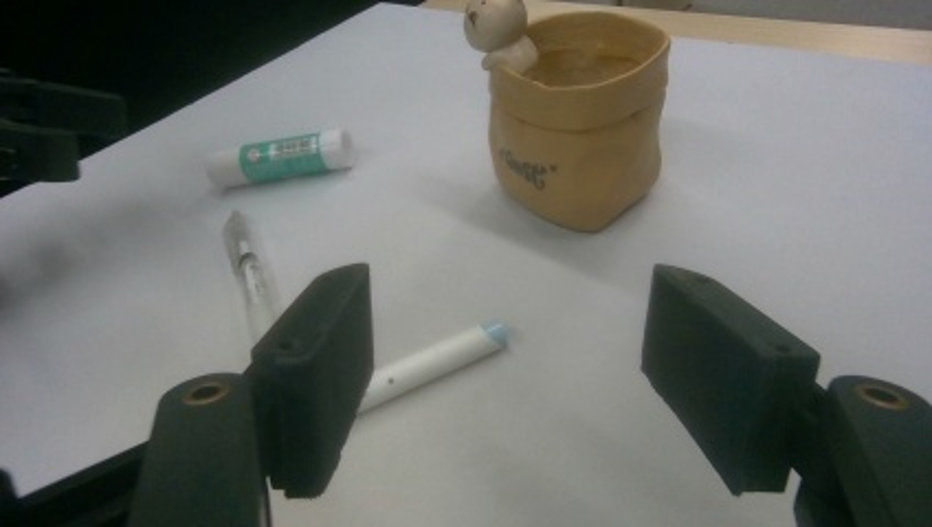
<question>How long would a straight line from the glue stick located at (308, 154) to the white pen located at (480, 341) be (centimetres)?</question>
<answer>Roughly 18.7 centimetres</answer>
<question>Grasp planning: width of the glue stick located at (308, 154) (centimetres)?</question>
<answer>Roughly 2.5 centimetres</answer>
